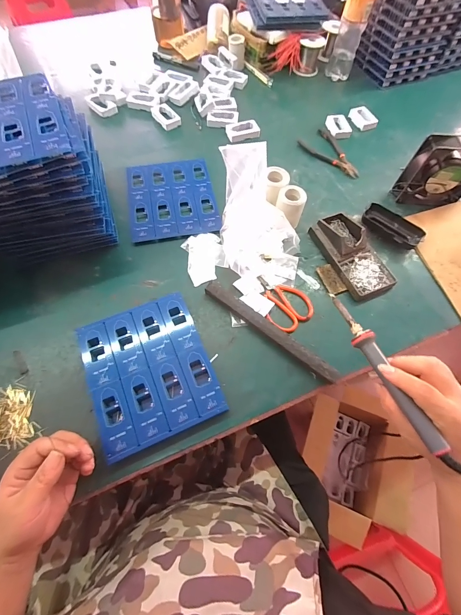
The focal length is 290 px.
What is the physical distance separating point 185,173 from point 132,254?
0.687ft

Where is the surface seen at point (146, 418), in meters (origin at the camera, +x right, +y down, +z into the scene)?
(-0.110, 0.145, 0.379)

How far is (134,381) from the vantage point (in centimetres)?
39.9

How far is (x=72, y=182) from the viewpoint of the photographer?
0.379m

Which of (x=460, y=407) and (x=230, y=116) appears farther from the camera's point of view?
(x=230, y=116)

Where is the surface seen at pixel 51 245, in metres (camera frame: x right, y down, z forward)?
(-0.293, -0.103, 0.473)

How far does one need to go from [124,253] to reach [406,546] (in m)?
1.095

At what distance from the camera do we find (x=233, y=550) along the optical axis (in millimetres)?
298

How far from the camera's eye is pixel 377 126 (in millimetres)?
680

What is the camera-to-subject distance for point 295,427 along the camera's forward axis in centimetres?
115.8

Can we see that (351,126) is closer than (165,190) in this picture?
No

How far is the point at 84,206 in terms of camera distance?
1.383 feet

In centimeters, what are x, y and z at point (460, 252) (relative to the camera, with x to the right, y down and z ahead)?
(41.3, -9.9, 51.8)

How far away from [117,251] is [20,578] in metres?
0.437

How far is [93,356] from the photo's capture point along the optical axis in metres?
0.414

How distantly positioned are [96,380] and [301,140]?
633 mm

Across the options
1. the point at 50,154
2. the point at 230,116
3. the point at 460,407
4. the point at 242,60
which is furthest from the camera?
the point at 242,60

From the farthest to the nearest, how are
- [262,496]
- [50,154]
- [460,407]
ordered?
[262,496]
[50,154]
[460,407]

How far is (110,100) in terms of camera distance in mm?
655

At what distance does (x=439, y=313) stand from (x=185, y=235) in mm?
452

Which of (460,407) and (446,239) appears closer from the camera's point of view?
(460,407)

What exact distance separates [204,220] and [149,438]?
0.369m

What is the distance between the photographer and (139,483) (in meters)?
0.532
